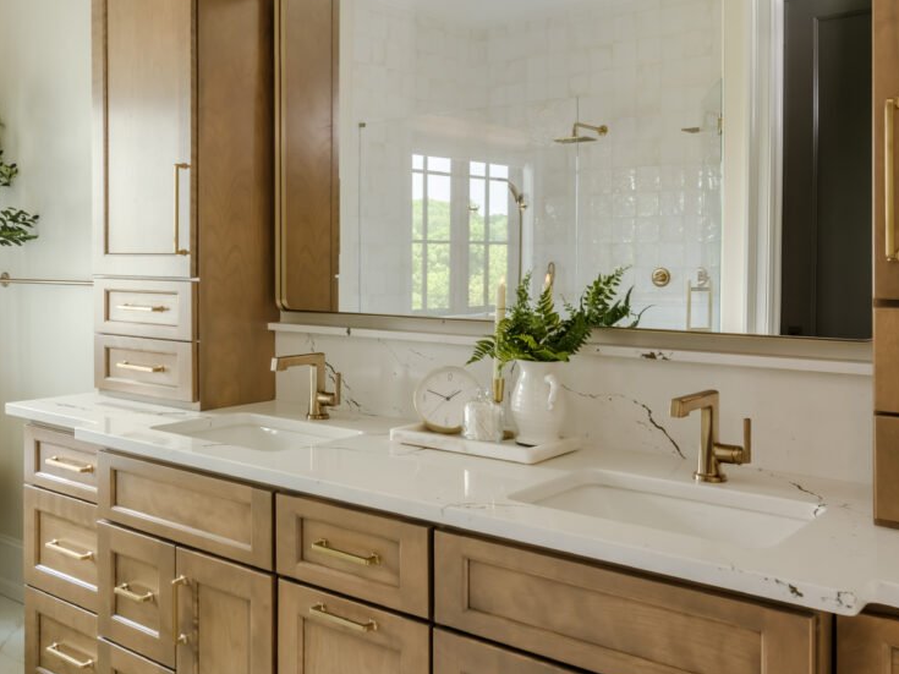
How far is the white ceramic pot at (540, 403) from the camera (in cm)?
205.9
